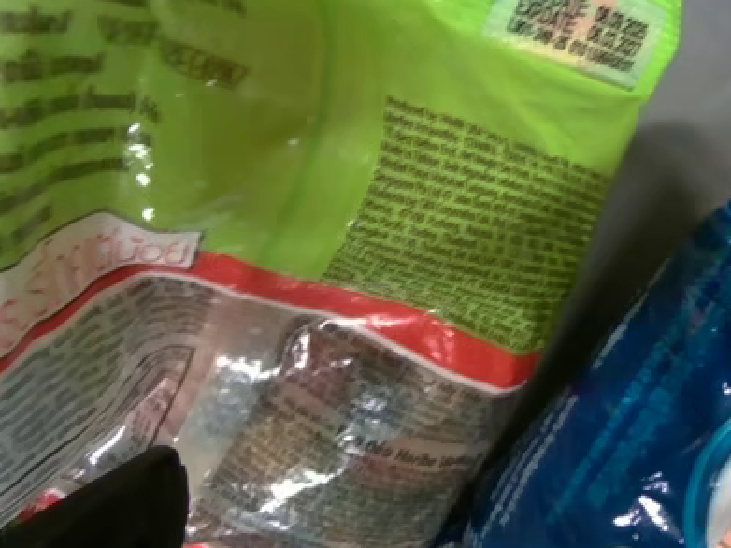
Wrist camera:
The spot at (625, 201) is how far from the camera?
a: 49.2 centimeters
b: 13.1 centimeters
c: 25.4 centimeters
d: 95.6 centimeters
b
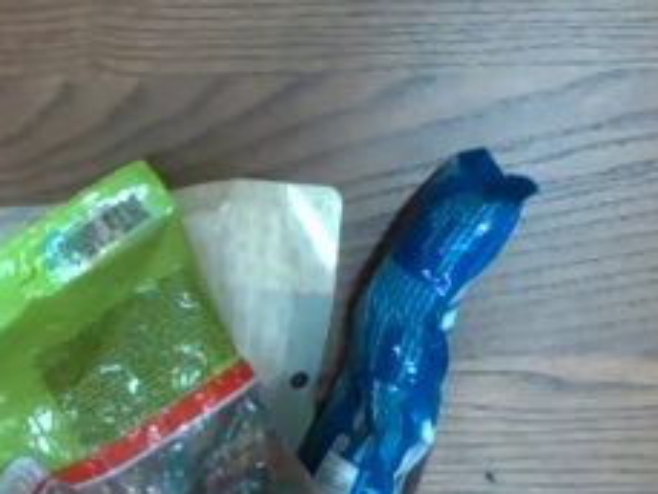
The spot at (406, 449) is how far from the camera?
a: 12.3 centimeters
b: 35.6 centimeters
c: 20.9 centimeters
b
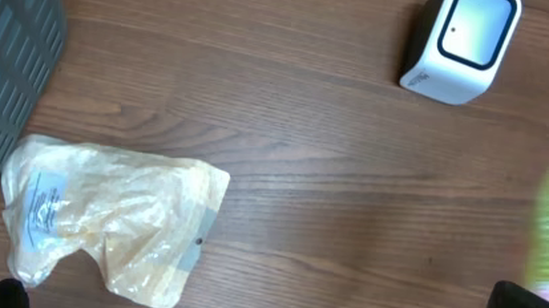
The spot at (480, 116) is how far from the camera?
a: 55.7 centimeters
b: 26.6 centimeters
a
